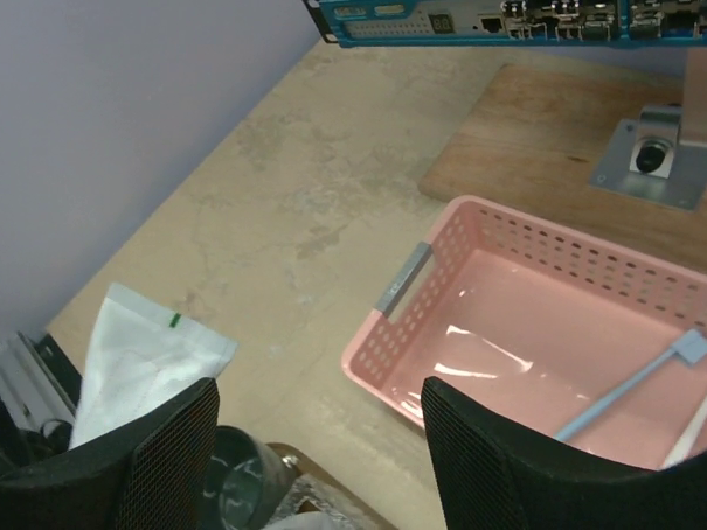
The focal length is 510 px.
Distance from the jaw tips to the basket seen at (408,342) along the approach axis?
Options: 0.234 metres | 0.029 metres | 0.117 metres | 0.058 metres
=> 0.234 metres
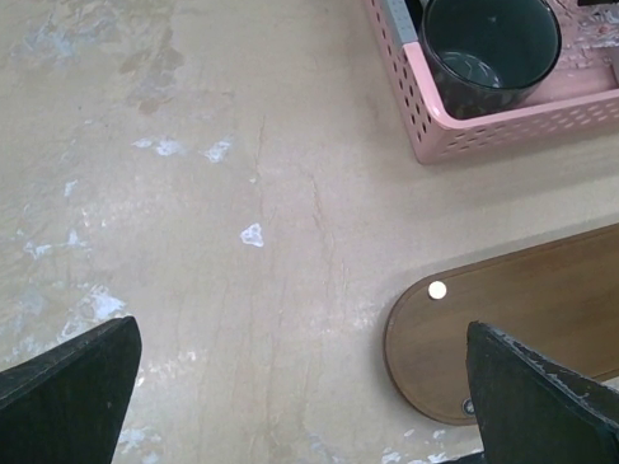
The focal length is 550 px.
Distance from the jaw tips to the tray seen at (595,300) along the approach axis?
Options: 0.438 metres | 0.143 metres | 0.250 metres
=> 0.143 metres
